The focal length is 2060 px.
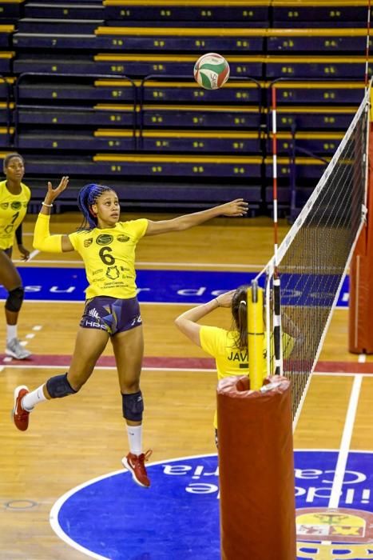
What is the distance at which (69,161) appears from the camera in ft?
120

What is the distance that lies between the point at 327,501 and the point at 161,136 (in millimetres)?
21637

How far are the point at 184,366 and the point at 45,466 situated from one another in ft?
17.3

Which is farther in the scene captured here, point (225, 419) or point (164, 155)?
point (164, 155)

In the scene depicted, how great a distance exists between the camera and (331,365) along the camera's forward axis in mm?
21334

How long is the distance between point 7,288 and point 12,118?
1565cm

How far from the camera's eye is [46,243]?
1492cm

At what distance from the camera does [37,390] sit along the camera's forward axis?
15.6 m

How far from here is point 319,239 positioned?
21.4m

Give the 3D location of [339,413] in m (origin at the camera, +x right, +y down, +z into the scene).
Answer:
(1.38, 1.20, 18.56)

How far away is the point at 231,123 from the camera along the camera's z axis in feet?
118

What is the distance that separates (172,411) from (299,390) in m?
3.99

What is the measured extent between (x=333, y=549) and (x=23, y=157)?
24476 mm

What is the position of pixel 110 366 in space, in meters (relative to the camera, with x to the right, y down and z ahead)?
(-0.79, 0.90, 21.36)

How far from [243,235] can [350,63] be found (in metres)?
4.24

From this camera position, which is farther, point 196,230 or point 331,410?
point 196,230

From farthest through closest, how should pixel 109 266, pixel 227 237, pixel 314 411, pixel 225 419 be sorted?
1. pixel 227 237
2. pixel 314 411
3. pixel 109 266
4. pixel 225 419

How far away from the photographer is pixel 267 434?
988 centimetres

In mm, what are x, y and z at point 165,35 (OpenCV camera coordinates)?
(-371, -4355, 36820)

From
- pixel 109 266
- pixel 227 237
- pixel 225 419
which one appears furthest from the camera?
pixel 227 237

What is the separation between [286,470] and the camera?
10125 millimetres

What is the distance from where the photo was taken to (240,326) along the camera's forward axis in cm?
1216

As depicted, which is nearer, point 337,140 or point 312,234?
point 312,234
